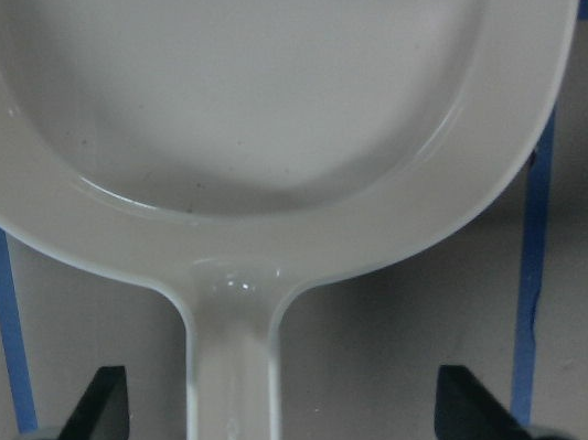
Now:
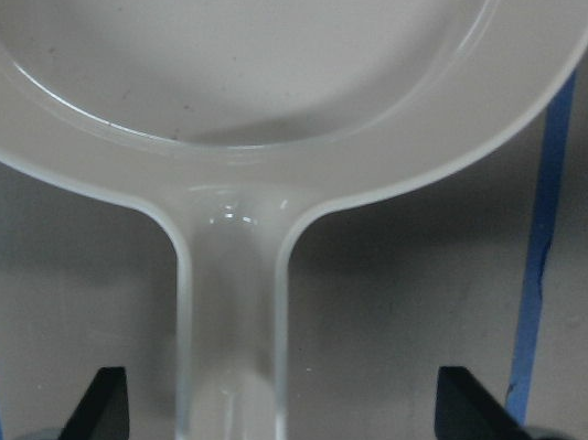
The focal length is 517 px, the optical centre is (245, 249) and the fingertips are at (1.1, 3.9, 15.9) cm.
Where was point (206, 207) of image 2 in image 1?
[210, 277]
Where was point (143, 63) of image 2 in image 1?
[161, 149]
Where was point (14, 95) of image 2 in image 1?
[53, 182]
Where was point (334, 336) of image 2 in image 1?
[339, 380]
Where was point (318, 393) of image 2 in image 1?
[326, 431]
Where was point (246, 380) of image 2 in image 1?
[246, 425]
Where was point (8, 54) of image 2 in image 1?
[48, 147]
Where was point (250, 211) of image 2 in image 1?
[249, 278]
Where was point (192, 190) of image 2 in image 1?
[198, 262]
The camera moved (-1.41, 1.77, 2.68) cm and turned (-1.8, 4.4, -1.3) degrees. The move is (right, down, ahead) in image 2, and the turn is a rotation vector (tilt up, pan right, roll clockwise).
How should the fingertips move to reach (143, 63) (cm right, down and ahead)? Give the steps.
Same point in image 1: (161, 149)
Lens distortion: small
With the camera's turn undone = (161, 149) rotated by (1.8, -4.4, 1.3) degrees = (121, 128)
Shift in y = 128 - 63 = 65 px
Pixels from centre = 128 - 249 = -121 px
Depth = (focal length * move down - pixels from centre * move ahead) / shift = (517 * 1.77 - (-121) * 2.68) / 65 = (915.09 - (-324.28)) / 65 = 1239.37 / 65 = 19.1 cm
Right of the camera = (x - centre x) * depth / focal length = (143 - 245) * 19.1 / 517 = -3.8 cm
Down from the camera = (y - centre y) * depth / focal length = (63 - 249) * 19.1 / 517 = -6.9 cm
From the fingertips = (right, down, depth) - fingertips = (-3.8, -6.9, 19.1) - (1.1, 3.9, 15.9) = (-4.9, -10.8, 3.2) cm
Between the fingers? no
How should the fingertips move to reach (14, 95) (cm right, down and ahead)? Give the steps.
Same point in image 1: (53, 182)
Lens distortion: small
With the camera's turn undone = (53, 182) rotated by (1.8, -4.4, 1.3) degrees = (7, 158)
Shift in y = 158 - 95 = 63 px
Pixels from centre = 158 - 249 = -91 px
Depth = (focal length * move down - pixels from centre * move ahead) / shift = (517 * 1.77 - (-91) * 2.68) / 63 = (915.09 - (-243.88)) / 63 = 1158.97 / 63 = 18.4 cm
Right of the camera = (x - centre x) * depth / focal length = (14 - 245) * 18.4 / 517 = -8.2 cm
Down from the camera = (y - centre y) * depth / focal length = (95 - 249) * 18.4 / 517 = -5.5 cm
From the fingertips = (right, down, depth) - fingertips = (-8.2, -5.5, 18.4) - (1.1, 3.9, 15.9) = (-9.3, -9.4, 2.5) cm
Between the fingers? no
